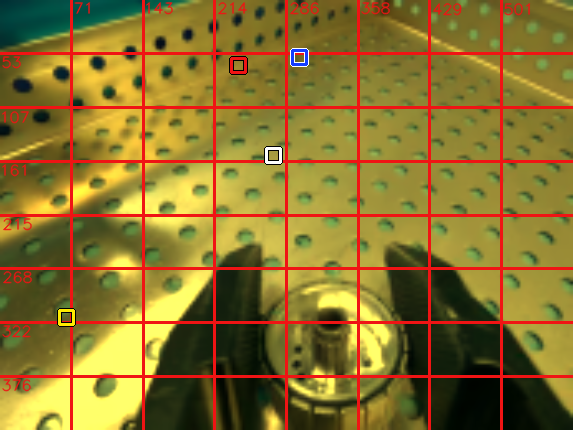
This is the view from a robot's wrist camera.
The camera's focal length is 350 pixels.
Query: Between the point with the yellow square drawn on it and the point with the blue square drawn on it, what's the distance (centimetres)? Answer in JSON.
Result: {"answer_cm": 17.9}
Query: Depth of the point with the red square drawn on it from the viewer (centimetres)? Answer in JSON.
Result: {"answer_cm": 20.2}
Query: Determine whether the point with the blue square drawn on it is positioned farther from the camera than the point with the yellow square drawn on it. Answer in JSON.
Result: {"answer": true}
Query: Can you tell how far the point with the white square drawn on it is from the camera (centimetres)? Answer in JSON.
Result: {"answer_cm": 15.6}
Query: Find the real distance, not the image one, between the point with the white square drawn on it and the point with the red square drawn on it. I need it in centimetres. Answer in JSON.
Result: {"answer_cm": 7.8}
